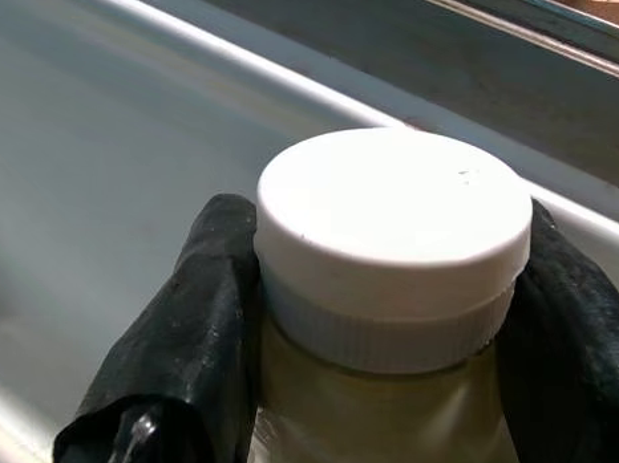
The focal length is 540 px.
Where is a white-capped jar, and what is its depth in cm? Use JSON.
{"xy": [391, 242], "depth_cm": 6.3}
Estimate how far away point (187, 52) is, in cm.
15.0
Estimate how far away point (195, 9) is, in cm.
16.6
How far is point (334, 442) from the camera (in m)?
0.076
